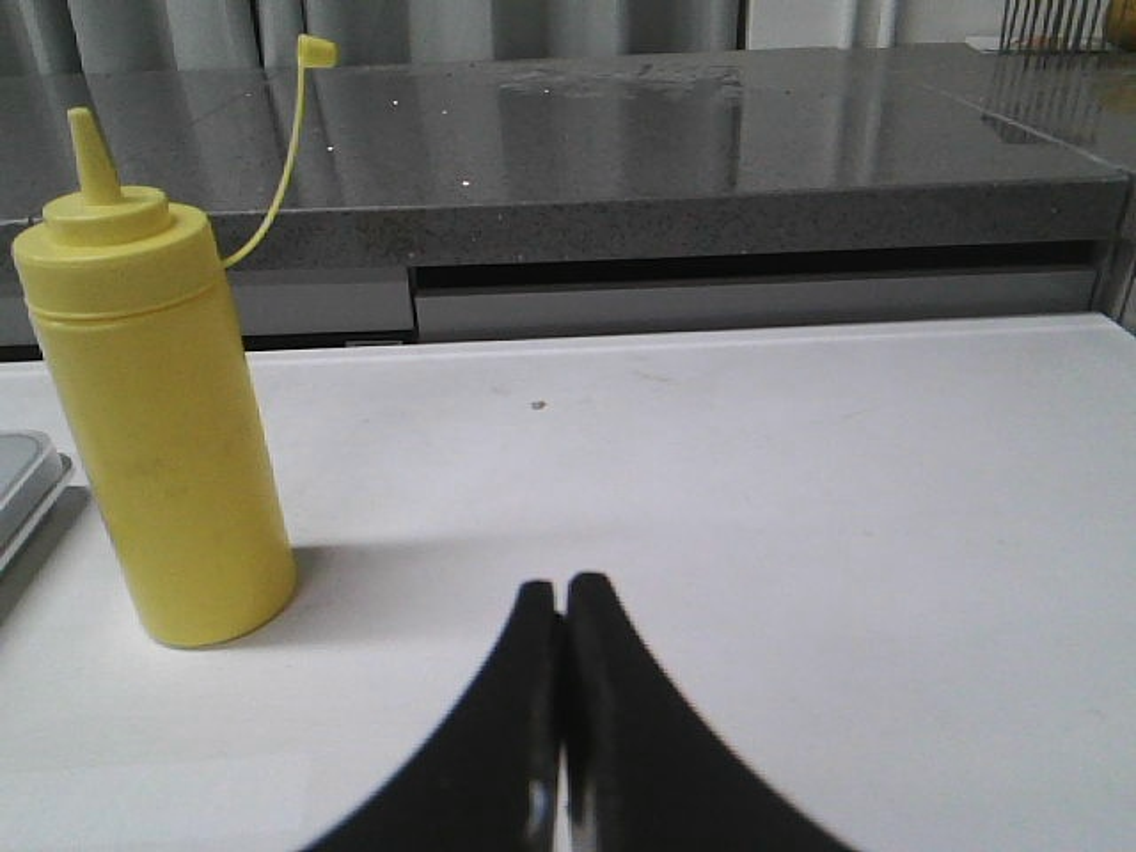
[request] What's the z-distance of the bottle at [119, 270] from the camera (m)? No need to be exact.
[reply] 0.27 metres
[request] How long is the bottle at [119, 270] from one end to the other (m)? No need to be exact.
[reply] 0.20 metres
